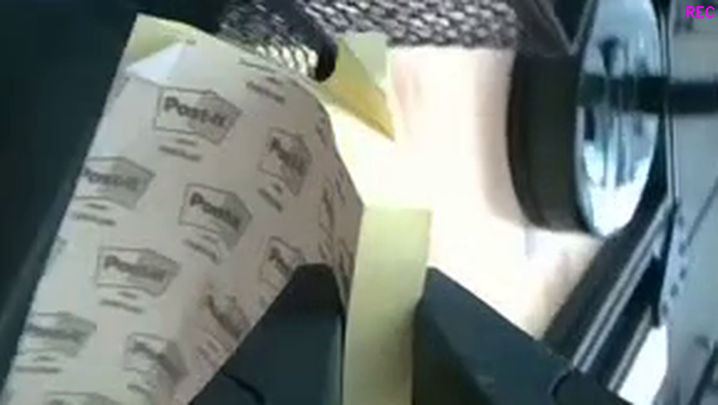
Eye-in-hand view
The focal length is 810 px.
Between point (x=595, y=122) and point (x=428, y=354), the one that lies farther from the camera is point (x=595, y=122).
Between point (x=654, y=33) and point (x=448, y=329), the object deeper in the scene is point (x=654, y=33).
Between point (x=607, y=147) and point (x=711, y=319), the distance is 434.0 cm.
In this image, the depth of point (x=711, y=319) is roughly 432.3 cm.
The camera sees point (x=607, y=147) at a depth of 37.8 cm.
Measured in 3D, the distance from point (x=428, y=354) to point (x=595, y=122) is 29.2 cm.
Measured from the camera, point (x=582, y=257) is 45.6 cm away.
